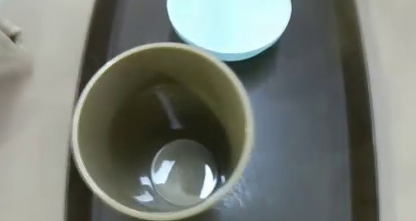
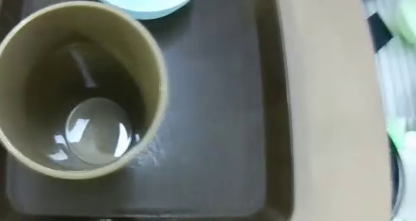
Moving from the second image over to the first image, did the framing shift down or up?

up

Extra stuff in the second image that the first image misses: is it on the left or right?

right

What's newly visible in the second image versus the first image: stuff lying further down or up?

down

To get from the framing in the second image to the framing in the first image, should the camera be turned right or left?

left

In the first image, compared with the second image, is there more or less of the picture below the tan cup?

less

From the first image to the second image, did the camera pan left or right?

right

